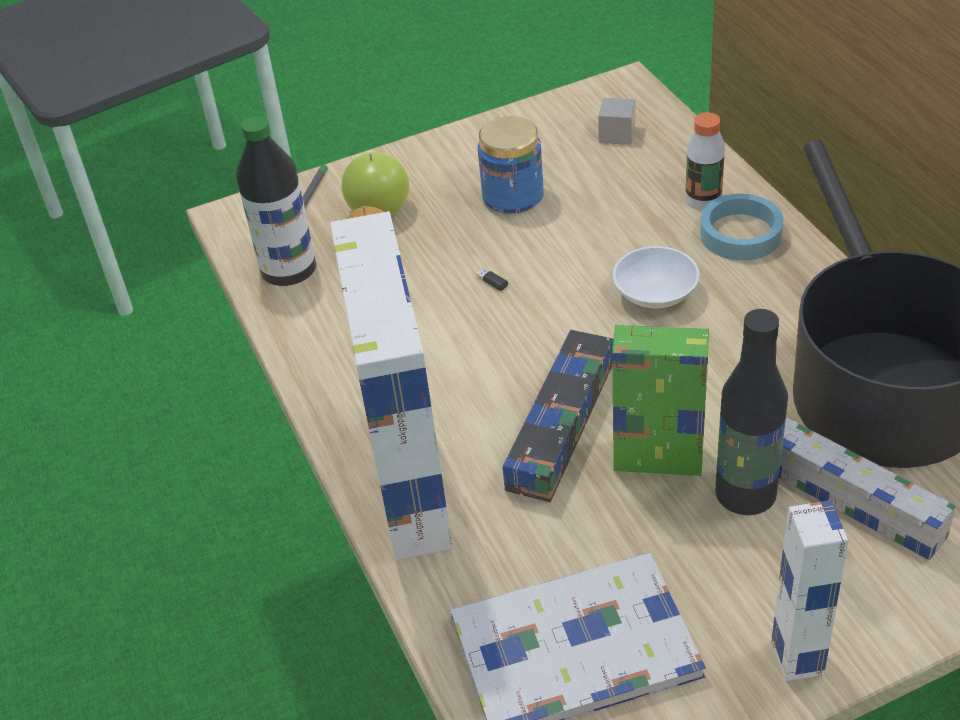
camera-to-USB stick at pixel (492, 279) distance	158 cm
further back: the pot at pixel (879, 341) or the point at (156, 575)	the point at (156, 575)
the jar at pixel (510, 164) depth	162 cm
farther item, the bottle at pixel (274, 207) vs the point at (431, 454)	the bottle at pixel (274, 207)
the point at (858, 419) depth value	131 cm
